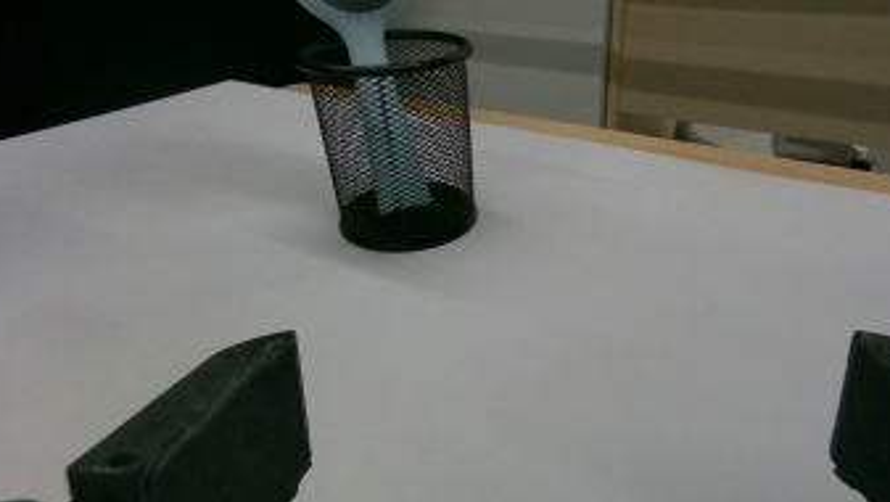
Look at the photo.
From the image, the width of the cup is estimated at 8 centimetres.
